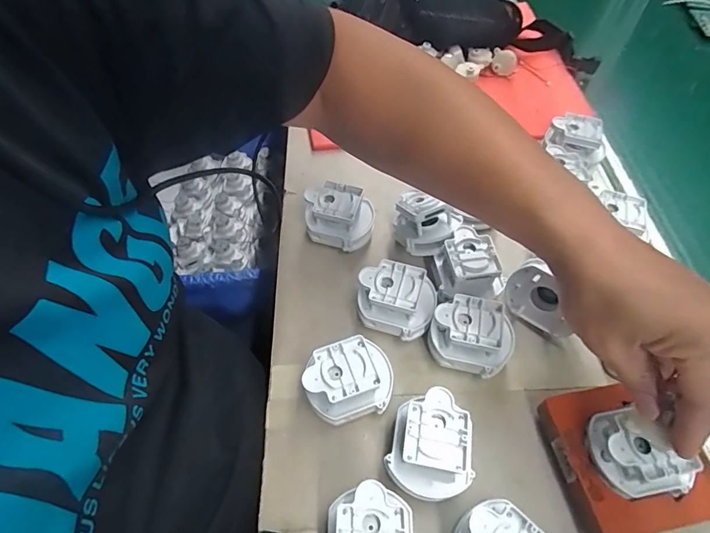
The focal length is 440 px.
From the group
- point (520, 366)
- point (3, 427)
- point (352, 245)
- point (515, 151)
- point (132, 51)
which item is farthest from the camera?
point (352, 245)

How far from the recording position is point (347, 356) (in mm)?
341

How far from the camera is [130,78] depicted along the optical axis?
0.243 meters

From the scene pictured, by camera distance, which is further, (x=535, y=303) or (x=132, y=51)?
(x=535, y=303)

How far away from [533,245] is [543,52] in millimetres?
501

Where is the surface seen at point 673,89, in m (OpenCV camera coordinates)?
(0.665, -0.369, 0.910)

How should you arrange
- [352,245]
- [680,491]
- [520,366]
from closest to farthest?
[680,491] < [520,366] < [352,245]

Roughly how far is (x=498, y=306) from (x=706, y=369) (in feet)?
0.509

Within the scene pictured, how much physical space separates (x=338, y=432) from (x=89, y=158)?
0.266 m

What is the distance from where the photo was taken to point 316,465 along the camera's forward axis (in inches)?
13.66

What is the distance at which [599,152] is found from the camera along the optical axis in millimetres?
491

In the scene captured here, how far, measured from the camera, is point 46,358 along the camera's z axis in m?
0.195

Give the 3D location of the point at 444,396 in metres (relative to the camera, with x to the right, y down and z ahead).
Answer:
(0.067, 0.097, 0.324)

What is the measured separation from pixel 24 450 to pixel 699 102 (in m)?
1.157

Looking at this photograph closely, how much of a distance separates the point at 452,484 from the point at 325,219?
10.16 inches

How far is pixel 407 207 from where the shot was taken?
434mm

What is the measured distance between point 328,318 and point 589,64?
1.764 feet

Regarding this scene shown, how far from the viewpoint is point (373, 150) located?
33.8 cm

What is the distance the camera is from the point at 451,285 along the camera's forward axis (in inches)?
16.04

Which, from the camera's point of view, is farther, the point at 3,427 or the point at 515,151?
the point at 515,151

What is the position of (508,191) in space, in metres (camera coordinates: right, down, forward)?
(0.098, -0.048, 0.279)

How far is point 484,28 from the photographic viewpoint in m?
0.620

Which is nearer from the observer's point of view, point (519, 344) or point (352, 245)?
point (519, 344)
